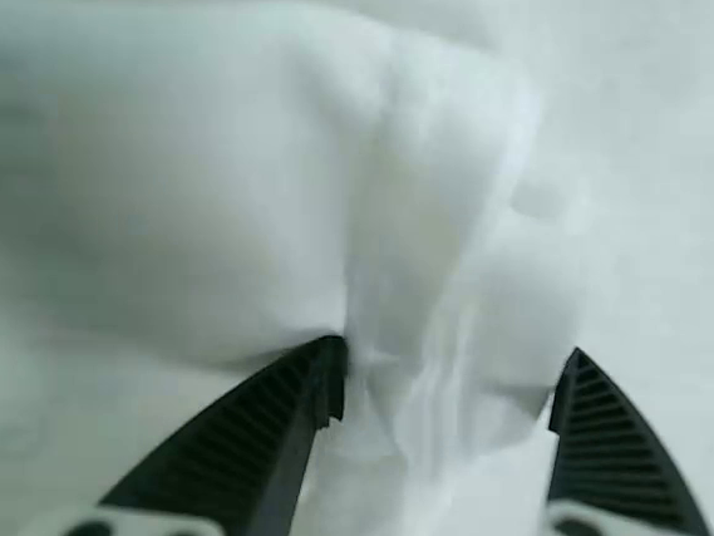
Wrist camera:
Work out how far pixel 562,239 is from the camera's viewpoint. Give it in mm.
101 millimeters.
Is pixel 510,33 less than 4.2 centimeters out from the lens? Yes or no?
no
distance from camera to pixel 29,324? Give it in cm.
Estimated at 12.4 centimeters.
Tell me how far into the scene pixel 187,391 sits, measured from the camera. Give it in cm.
Looks like 13.3 centimeters.
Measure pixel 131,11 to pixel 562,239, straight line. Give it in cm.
Around 7.9 centimeters.
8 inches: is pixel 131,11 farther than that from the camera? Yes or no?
no
